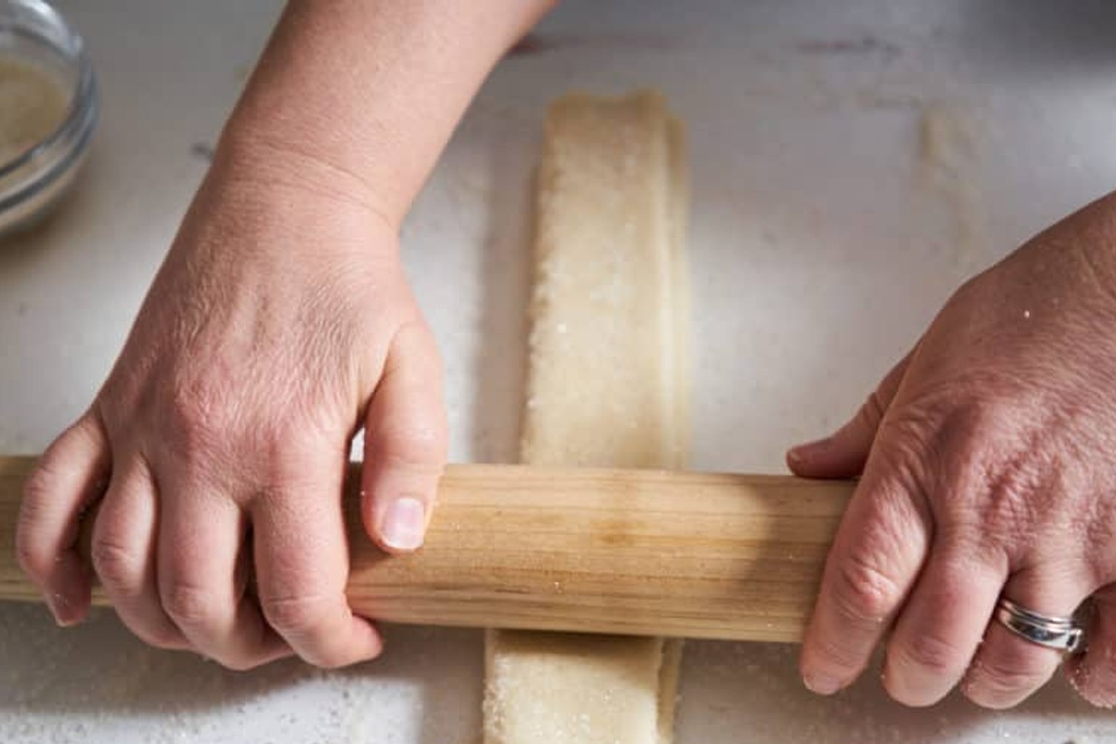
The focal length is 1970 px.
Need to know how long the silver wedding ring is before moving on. 0.020 m.
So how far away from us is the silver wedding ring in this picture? 0.422 m.
